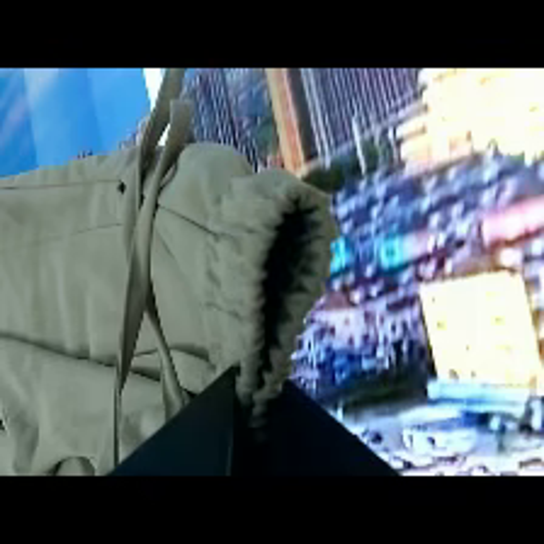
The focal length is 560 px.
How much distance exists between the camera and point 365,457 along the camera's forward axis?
0.11 m

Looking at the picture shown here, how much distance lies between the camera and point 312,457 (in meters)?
0.11
